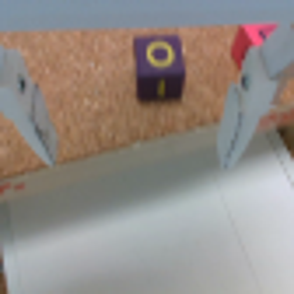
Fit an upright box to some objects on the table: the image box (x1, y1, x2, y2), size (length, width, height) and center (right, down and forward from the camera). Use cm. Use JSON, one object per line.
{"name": "purple cube", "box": [133, 35, 186, 102], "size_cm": [3.6, 3.5, 3.5], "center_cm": [0.8, -5.8, 27.9]}

